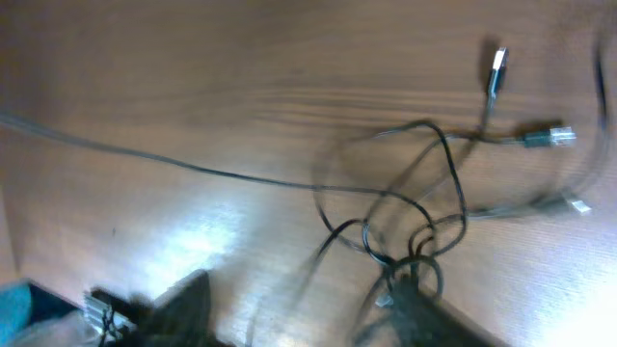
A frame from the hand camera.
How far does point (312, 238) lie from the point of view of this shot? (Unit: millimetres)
I'd estimate 350 mm.
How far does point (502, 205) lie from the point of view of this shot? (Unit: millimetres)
I'd estimate 257 mm.
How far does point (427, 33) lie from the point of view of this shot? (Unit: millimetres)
I'd estimate 264 mm.
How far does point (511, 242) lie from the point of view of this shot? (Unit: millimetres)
I'd estimate 258 mm.
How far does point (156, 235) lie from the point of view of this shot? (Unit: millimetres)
I'd estimate 485 mm.
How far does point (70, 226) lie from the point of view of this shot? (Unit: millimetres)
I'd estimate 612 mm.
